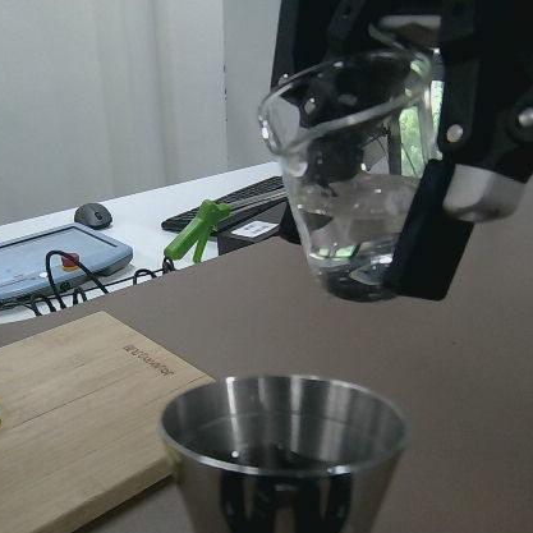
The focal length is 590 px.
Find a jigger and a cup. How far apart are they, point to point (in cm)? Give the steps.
Jigger: at (283, 459), depth ≈ 22.4 cm
Cup: at (348, 133), depth ≈ 16.5 cm
Difference in the image plane ≈ 10.6 cm
Depth difference = 22.4 − 16.5 = 5.9 cm
Straight-line distance = √(difference in the image plane² + depth difference²) = √(10.6² + 5.9²) = 12.1 cm
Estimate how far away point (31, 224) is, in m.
1.29
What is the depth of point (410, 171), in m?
0.16
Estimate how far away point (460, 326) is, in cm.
60.9
